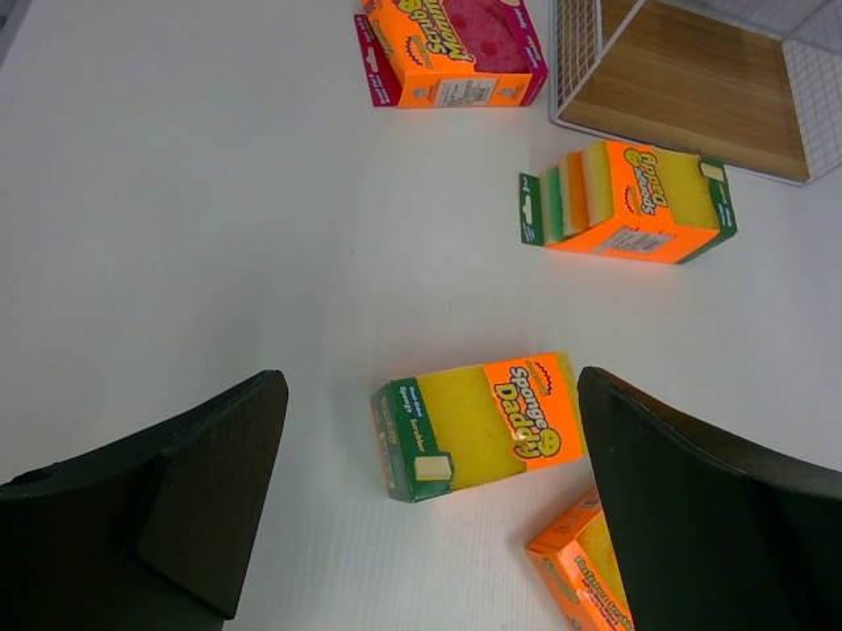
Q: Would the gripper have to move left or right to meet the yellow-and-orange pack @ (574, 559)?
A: In this image, the yellow-and-orange pack @ (574, 559) sits on the gripper's right.
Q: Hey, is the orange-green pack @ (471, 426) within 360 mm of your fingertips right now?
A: Yes
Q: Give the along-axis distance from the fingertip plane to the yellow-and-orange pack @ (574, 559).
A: Moving straight along its axis, the tool tip reaches the level of the yellow-and-orange pack @ (574, 559) after 1.0 cm.
